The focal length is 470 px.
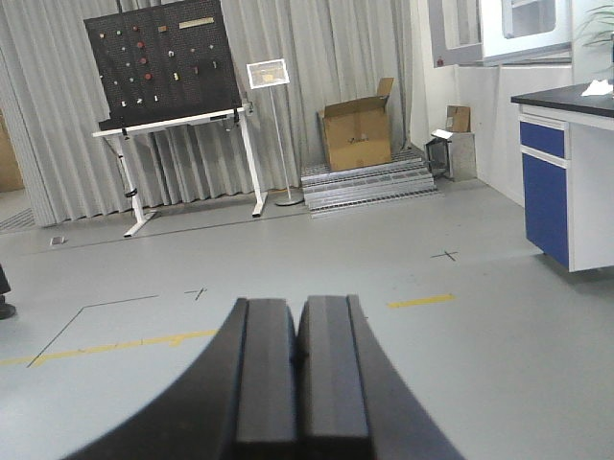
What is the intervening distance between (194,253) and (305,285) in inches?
40.66

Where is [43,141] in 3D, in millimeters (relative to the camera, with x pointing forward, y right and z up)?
(4331, -2294, 614)

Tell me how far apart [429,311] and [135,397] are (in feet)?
3.856

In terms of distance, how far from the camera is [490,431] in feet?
4.274

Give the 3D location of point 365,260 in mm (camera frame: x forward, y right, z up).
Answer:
(2549, 372, -278)

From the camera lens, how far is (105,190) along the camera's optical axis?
4.414 meters

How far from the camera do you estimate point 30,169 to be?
438.6 centimetres

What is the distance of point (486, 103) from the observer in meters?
3.253

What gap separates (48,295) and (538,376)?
2603 millimetres

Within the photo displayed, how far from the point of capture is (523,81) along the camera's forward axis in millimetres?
2634

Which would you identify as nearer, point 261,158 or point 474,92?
point 474,92

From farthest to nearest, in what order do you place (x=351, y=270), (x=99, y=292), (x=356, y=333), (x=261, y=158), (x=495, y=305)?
(x=261, y=158) → (x=99, y=292) → (x=351, y=270) → (x=495, y=305) → (x=356, y=333)

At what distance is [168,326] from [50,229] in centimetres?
279.0

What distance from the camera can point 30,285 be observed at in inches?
120.31

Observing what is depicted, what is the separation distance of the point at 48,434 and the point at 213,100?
96.60 inches

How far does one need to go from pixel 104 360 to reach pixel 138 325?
0.899ft

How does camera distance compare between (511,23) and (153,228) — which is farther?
(153,228)

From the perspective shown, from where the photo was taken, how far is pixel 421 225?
2.895 m

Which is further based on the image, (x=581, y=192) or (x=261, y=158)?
(x=261, y=158)

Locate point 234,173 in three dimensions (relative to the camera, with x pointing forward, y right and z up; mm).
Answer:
(4307, -561, 318)

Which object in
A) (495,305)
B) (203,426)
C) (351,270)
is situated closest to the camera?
(203,426)

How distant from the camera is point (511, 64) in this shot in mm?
2762

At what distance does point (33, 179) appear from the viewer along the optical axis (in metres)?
4.407
